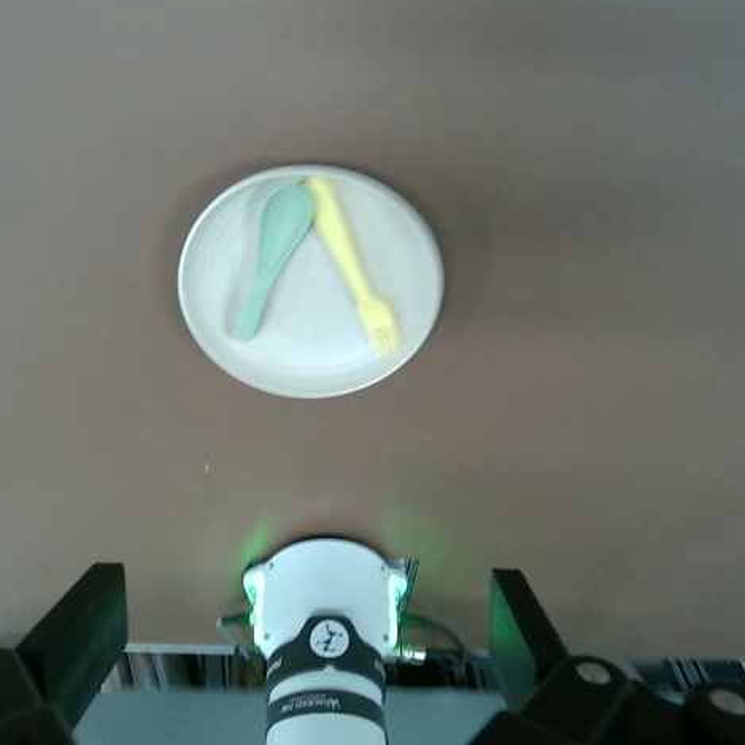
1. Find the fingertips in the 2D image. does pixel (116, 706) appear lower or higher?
Pixel (116, 706) is lower in the 2D image.
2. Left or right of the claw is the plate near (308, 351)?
left
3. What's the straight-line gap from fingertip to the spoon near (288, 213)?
Looks like 33.0 cm.
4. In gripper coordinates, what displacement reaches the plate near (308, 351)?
Shift 2.4 cm to the left, 4.6 cm up and 36.5 cm forward.
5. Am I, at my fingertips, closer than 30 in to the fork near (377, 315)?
Yes
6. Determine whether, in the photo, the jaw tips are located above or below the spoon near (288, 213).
The jaw tips appear below the spoon near (288, 213) in the photo.
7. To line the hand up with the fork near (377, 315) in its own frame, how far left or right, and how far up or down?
The alignment correction needed for the fork near (377, 315) in the gripper's own frame is 3.3 cm to the right and 7.7 cm up.
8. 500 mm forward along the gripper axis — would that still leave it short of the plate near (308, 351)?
No
